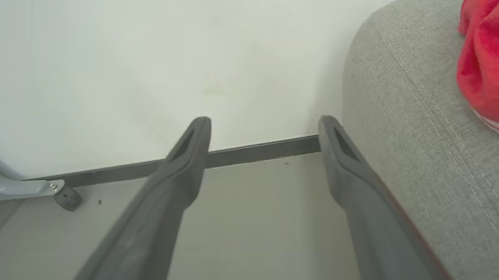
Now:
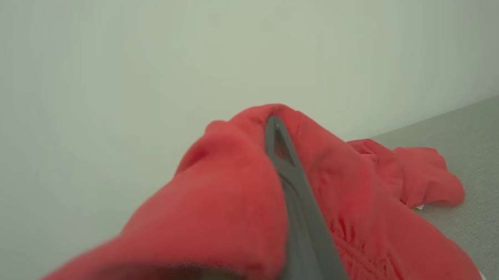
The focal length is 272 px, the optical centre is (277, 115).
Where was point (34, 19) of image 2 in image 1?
out of view
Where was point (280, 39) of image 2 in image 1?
out of view
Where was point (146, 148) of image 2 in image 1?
out of view
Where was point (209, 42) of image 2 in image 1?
out of view
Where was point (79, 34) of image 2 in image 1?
out of view
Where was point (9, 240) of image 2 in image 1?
out of view
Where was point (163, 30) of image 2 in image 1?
out of view
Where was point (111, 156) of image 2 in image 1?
out of view
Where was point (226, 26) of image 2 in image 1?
out of view
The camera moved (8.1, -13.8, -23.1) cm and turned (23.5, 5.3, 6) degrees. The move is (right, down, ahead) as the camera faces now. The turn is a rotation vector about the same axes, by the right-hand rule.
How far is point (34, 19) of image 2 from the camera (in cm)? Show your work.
Same point in image 1: out of view, so can't triangulate
Depth by eye ~ 52.0 cm
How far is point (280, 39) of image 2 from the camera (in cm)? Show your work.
Same point in image 1: out of view, so can't triangulate
Depth by eye ~ 58.1 cm
